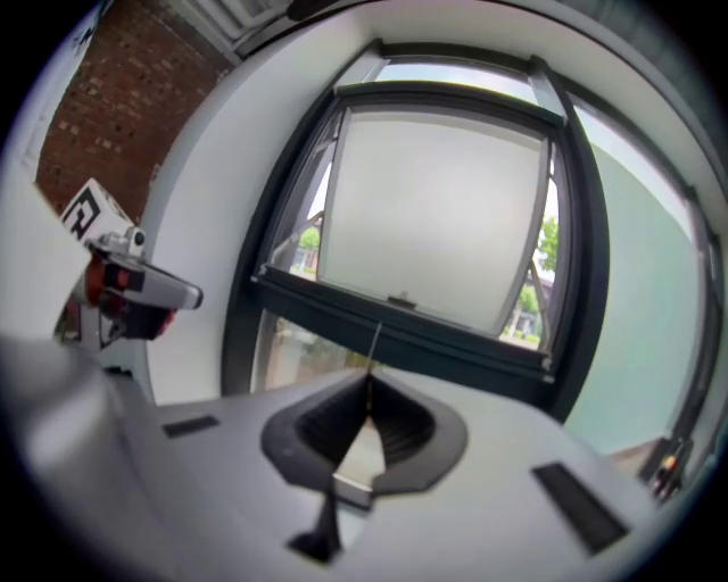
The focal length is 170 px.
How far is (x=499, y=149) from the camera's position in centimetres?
41.8

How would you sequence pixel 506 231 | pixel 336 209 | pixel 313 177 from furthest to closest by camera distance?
pixel 336 209 > pixel 313 177 > pixel 506 231

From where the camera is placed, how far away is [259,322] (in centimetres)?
56.0

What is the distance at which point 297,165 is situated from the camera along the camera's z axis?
0.463m

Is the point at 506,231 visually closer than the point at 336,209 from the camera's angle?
Yes

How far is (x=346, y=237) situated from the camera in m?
0.707

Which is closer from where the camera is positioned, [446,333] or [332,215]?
[446,333]

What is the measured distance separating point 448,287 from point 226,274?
0.745 m

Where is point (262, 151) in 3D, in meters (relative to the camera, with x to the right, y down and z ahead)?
(-0.322, -0.405, 0.392)

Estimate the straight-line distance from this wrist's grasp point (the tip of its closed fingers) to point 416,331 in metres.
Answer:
0.262

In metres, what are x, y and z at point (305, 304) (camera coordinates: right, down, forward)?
(-0.158, 0.048, 0.414)

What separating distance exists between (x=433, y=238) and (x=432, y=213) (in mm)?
90

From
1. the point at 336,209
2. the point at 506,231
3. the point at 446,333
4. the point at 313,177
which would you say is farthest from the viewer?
the point at 336,209

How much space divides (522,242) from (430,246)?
0.339 metres

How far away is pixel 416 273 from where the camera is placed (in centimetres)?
63.4

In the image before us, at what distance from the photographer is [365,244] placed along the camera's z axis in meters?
0.685

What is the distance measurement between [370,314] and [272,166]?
556 millimetres

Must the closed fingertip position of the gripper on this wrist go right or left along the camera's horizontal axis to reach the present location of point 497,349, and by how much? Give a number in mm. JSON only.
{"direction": "right", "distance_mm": 274}

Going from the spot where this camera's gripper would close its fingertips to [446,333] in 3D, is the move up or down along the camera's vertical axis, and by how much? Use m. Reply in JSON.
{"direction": "down", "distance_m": 0.047}

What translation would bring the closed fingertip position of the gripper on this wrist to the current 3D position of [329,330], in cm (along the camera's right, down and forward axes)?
(-8.6, 5.6, 29.1)

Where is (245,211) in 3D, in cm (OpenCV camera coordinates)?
(-37.0, -21.9, 42.7)

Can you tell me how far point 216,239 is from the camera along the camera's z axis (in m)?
0.369

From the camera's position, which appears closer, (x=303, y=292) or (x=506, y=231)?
(x=303, y=292)

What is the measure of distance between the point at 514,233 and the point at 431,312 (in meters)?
0.417

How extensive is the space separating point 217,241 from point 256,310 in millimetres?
265

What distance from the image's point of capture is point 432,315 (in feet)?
2.020

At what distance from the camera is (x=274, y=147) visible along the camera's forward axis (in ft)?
1.385
